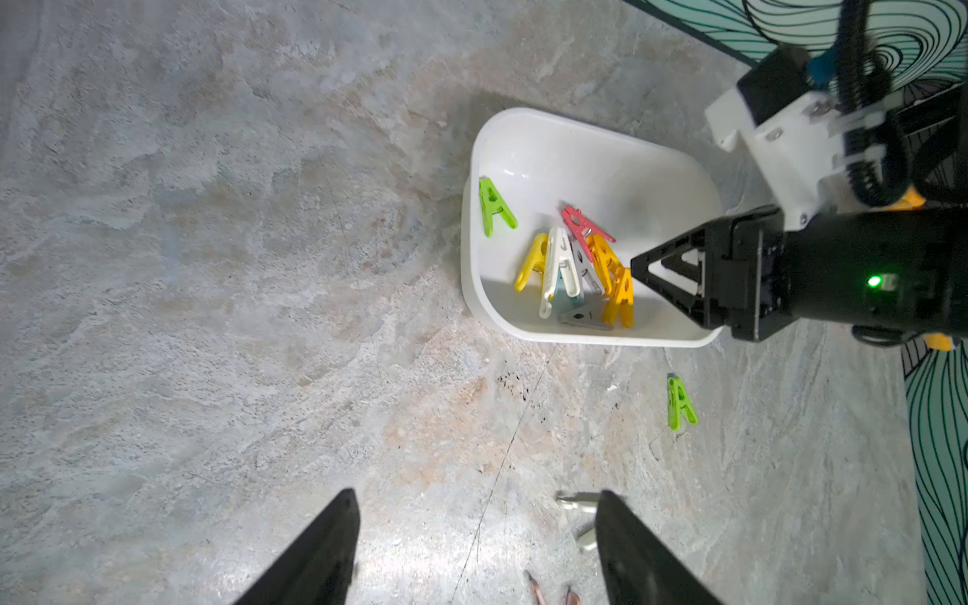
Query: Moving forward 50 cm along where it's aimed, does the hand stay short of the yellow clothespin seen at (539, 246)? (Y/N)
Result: N
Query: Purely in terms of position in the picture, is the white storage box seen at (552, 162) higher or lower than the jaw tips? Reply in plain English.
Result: In the picture, the white storage box seen at (552, 162) appears higher than the jaw tips.
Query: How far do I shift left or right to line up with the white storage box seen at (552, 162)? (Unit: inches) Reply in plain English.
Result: For the fingers to line up with the white storage box seen at (552, 162), the hand should shift 2.7 in right.
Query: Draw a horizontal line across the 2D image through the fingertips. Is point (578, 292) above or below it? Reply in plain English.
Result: Point (578, 292) appears above the fingertips in the 2D image.
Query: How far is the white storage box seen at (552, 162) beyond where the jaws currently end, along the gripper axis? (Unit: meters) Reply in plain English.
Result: To be level with the white storage box seen at (552, 162), the gripper must still advance 0.274 m.
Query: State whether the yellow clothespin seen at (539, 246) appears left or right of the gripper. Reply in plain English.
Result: To bring the tool in line with the yellow clothespin seen at (539, 246), nudge it right.
